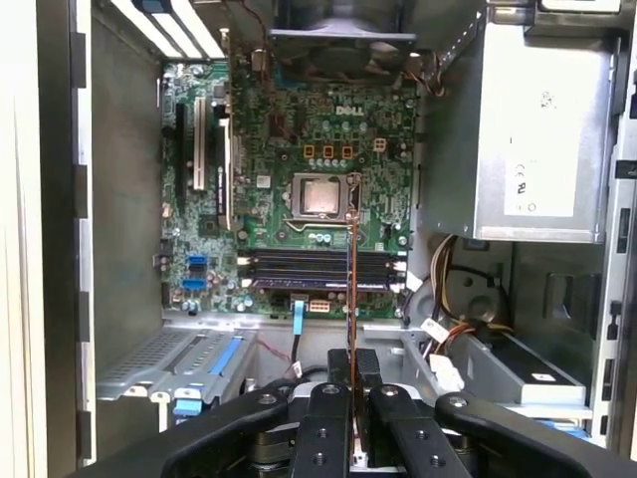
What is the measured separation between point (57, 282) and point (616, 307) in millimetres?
338

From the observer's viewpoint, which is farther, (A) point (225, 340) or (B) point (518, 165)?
(A) point (225, 340)

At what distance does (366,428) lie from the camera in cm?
11.7

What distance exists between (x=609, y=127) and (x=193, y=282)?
354mm

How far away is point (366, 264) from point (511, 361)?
0.484 ft

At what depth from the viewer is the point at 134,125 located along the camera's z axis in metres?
0.335

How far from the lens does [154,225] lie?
376 mm

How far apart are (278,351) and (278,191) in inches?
6.54

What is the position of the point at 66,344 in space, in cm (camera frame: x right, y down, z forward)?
(-15.5, 6.2, 23.9)

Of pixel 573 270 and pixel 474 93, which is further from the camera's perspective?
pixel 573 270

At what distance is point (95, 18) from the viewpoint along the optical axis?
0.271m

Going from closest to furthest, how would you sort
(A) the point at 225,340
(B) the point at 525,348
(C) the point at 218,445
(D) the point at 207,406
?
(C) the point at 218,445 < (D) the point at 207,406 < (B) the point at 525,348 < (A) the point at 225,340

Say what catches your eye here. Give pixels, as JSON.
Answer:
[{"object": "stick", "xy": [350, 300]}]

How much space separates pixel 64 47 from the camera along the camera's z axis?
22.2 cm

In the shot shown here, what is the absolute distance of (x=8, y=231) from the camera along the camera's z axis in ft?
1.340

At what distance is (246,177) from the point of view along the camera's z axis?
1.156ft

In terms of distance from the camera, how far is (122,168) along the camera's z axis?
1.045 ft

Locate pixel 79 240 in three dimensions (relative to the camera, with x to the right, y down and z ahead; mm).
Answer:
(-146, -2, 237)
